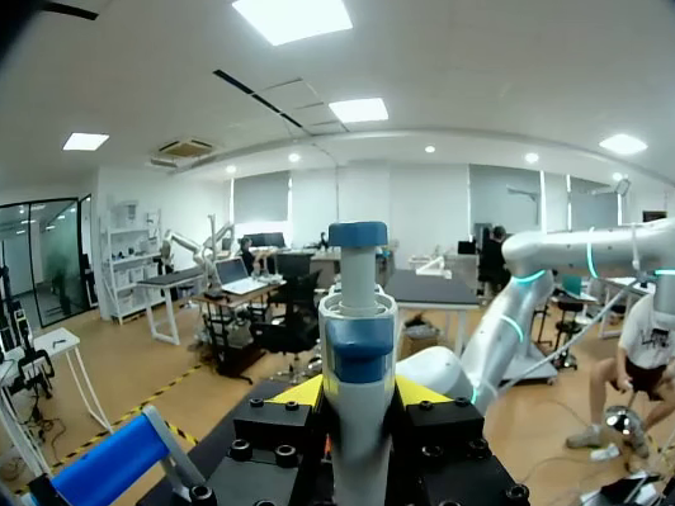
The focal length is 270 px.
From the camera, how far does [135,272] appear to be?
11.953 ft

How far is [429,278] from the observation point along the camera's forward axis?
2396 millimetres

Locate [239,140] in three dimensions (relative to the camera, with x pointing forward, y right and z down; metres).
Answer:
(3.690, -1.515, -1.745)

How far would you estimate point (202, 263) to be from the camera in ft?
8.548

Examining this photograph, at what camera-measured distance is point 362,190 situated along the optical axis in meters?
5.207

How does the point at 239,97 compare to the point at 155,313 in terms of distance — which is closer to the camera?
the point at 239,97

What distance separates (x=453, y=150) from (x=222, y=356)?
4.362m

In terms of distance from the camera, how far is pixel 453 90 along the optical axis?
6.992ft

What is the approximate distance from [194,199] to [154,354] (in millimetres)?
3760

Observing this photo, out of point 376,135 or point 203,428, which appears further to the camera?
point 376,135

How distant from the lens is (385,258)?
4100 mm

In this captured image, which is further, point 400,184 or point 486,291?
point 400,184

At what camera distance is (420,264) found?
135.79 inches

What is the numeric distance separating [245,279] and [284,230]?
328.3cm

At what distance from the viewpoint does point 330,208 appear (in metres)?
5.408

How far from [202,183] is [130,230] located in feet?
7.170

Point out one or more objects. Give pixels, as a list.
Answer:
- pipette (358, 340)

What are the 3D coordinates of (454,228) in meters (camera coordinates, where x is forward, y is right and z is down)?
(4.834, 2.240, -0.495)
